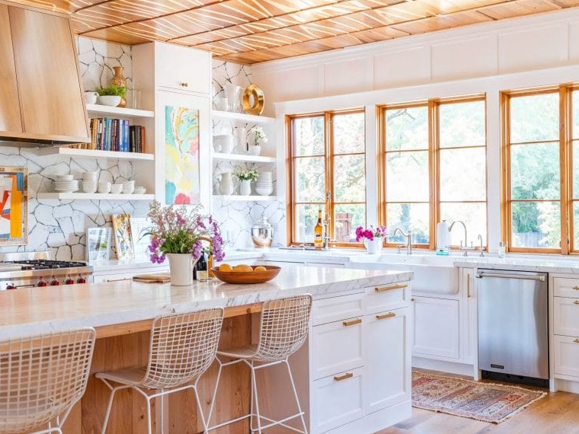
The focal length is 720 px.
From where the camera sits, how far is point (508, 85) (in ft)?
18.7

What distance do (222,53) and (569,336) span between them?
12.7ft

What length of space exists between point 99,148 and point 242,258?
1.62 meters

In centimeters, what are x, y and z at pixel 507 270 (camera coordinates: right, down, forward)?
(154, 38, 514)

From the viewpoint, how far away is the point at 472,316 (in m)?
5.29

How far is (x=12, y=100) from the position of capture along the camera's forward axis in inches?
187

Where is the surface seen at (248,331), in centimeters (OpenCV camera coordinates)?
(-22, 62, 387)

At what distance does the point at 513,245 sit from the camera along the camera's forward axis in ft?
19.2

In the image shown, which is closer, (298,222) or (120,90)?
(120,90)

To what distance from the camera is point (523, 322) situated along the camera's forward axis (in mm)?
5028

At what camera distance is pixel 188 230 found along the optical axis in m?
3.59

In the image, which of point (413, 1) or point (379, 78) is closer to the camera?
point (413, 1)

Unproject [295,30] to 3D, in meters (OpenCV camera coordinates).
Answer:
(0.05, -1.54, 5.92)

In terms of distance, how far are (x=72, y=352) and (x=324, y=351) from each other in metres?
1.61

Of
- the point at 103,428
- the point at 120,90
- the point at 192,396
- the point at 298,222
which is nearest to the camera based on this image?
the point at 103,428

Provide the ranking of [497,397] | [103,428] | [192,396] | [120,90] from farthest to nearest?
[120,90] → [497,397] → [192,396] → [103,428]

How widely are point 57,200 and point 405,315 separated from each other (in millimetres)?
2948

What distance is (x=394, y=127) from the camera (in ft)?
21.4

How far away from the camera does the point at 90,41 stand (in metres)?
5.91

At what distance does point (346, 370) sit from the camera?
151 inches

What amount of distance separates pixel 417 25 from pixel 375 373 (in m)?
3.05

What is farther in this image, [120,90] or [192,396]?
[120,90]

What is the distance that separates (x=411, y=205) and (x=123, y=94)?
2669 mm
